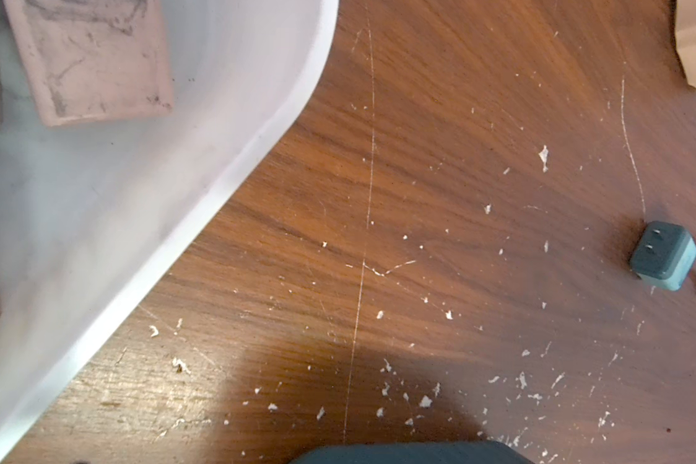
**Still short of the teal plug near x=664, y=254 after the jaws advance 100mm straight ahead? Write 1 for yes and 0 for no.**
1

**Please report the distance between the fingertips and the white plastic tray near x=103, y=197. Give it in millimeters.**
About 108mm from the white plastic tray near x=103, y=197.

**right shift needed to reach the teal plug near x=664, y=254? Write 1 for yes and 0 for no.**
1

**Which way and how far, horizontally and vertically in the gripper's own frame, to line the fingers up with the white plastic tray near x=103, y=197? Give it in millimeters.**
It's 70mm left and 28mm up.

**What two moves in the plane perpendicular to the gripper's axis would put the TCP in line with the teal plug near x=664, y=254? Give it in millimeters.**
The gripper should go 292mm right and 79mm down.

